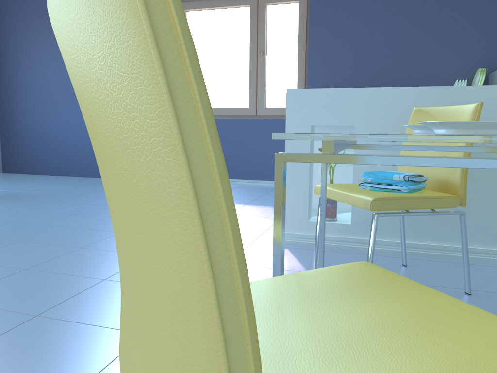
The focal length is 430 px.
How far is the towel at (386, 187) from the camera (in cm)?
161.9
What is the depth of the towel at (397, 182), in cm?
162.1
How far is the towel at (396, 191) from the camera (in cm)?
162.7
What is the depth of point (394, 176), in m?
1.602
